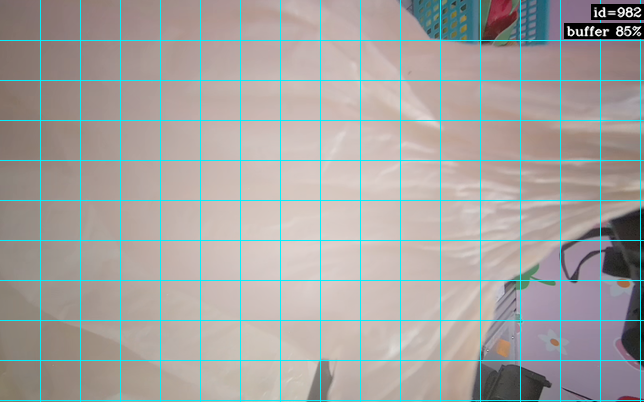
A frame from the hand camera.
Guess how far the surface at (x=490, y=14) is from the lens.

approx. 40.2cm

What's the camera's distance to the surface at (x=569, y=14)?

approx. 52.9cm

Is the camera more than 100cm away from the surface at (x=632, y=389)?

no

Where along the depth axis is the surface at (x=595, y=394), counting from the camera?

approx. 58.9cm

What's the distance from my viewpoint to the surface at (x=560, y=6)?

approx. 53.7cm

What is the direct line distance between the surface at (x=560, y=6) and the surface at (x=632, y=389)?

approx. 78.0cm

